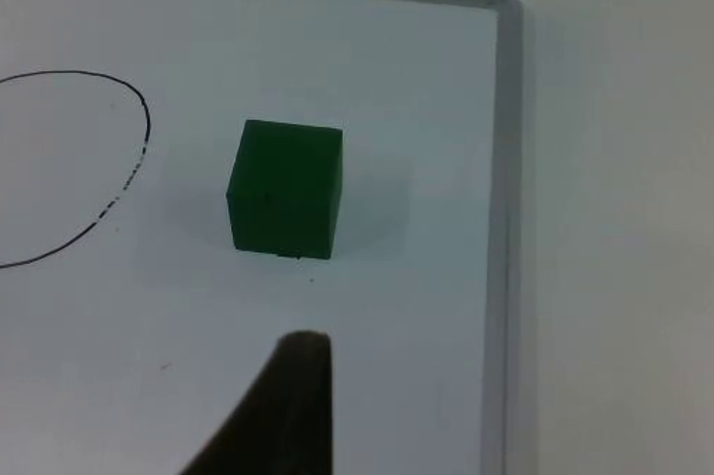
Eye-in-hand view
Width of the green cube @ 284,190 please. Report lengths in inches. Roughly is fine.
2 inches.
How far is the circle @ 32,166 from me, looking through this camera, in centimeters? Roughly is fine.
48 centimeters.
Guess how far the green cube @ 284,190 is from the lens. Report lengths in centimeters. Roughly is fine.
41 centimeters.
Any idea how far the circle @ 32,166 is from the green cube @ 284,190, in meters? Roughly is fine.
0.16 meters.
